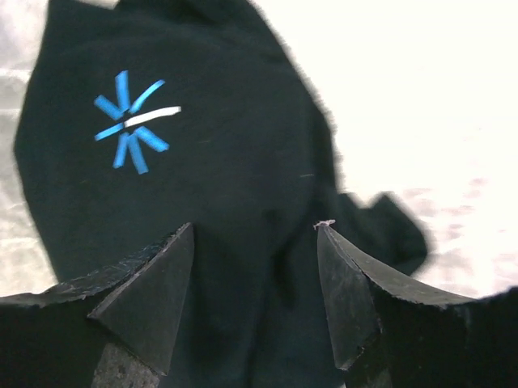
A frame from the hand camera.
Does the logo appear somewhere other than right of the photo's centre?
Yes
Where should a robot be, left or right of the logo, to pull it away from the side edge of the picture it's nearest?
Right
